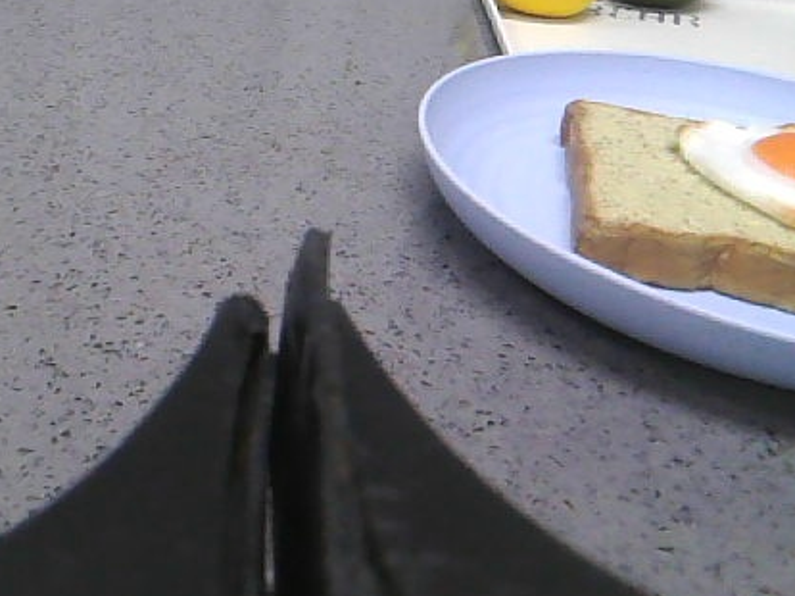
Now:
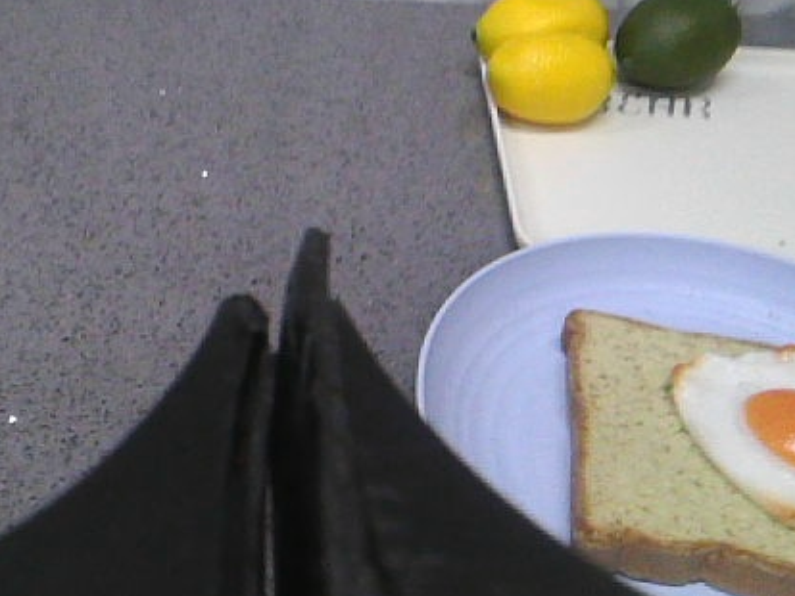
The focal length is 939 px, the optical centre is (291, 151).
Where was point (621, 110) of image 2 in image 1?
[612, 16]
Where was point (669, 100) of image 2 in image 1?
[658, 14]
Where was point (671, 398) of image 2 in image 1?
[676, 151]
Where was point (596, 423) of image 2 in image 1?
[600, 163]
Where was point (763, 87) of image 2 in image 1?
[749, 13]
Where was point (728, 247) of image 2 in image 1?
[727, 67]
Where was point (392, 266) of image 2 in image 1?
[387, 89]
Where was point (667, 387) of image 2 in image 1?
[671, 146]
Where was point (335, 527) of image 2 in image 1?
on the gripper
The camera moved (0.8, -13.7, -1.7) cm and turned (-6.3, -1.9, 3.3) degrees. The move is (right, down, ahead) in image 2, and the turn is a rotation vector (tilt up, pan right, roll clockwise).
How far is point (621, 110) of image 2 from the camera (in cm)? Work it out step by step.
Same point in image 1: (612, 16)
Lens distortion: small
Without the rotation = (612, 16) rotated by (6.3, 1.9, -3.3) degrees = (644, -114)
Parallax in y = -114 - 110 = -224 px
Pixels from centre = -114 - 151 = -265 px
Depth = (focal length · move down - pixels from centre · move ahead) / parallax = (939 · (-13.7) - (-265) · (-1.7)) / (-224) = (-12864.3 - 450.5) / (-224) = -13314.8 / (-224) = 59.4 cm
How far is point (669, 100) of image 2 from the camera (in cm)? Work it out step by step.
Same point in image 1: (658, 14)
Lens distortion: small
Without the rotation = (658, 14) rotated by (6.3, 1.9, -3.3) degrees = (692, -119)
Parallax in y = -119 - 100 = -219 px
Pixels from centre = -119 - 151 = -270 px
Depth = (focal length · move down - pixels from centre · move ahead) / parallax = (939 · (-13.7) - (-270) · (-1.7)) / (-219) = (-12864.3 - 459) / (-219) = -13323.3 / (-219) = 60.8 cm
